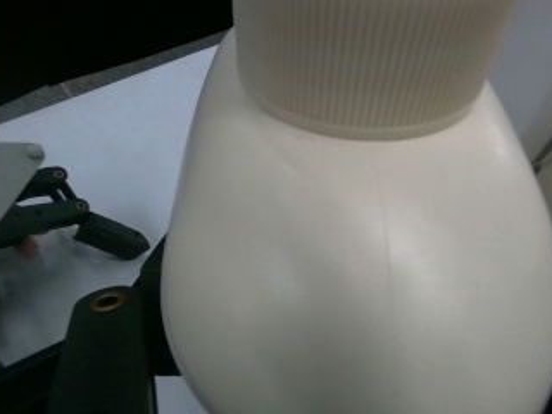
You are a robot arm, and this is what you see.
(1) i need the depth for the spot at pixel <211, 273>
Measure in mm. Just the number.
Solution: 65
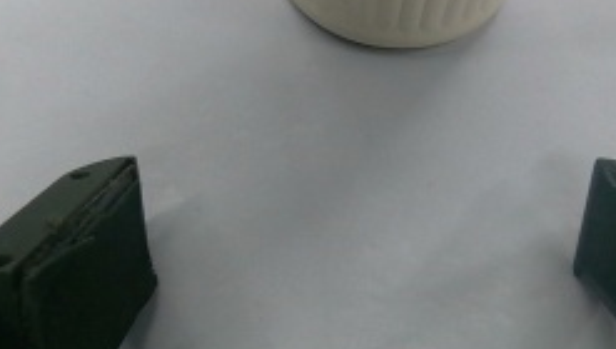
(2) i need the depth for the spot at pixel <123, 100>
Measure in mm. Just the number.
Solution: 120
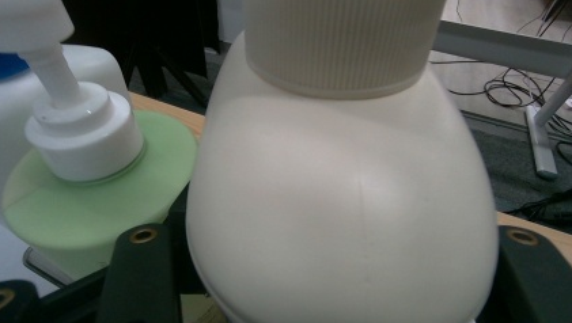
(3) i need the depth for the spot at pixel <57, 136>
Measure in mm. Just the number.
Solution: 100
